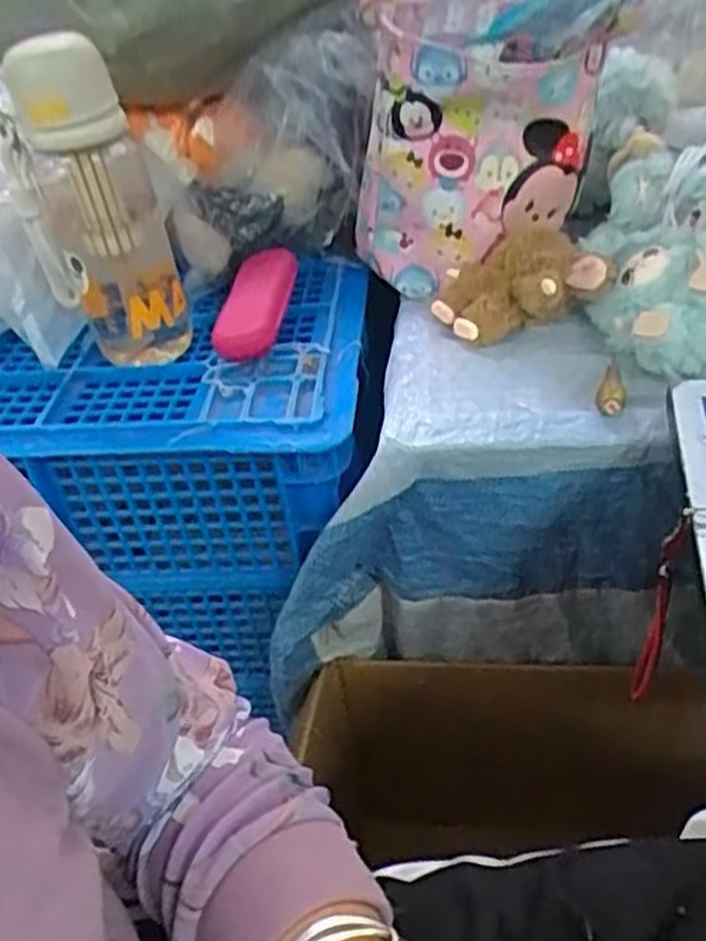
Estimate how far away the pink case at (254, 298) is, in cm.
68.0
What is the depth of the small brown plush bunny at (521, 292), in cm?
67.0
